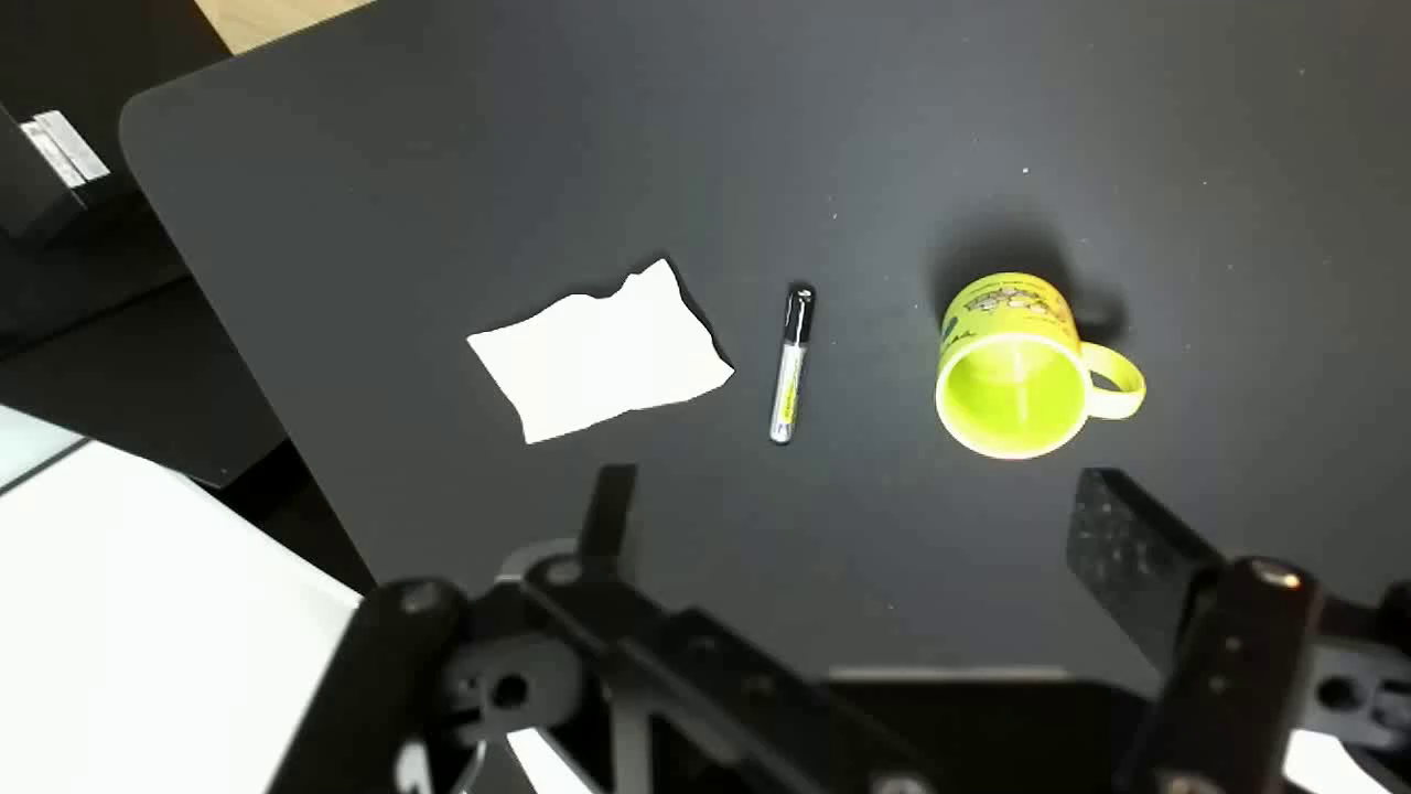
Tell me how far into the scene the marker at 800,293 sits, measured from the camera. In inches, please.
22.7 in.

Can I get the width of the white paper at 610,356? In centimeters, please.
10.7 cm.

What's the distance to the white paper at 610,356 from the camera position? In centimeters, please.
64.8 cm.

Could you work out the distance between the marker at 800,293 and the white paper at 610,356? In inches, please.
6.6 in.

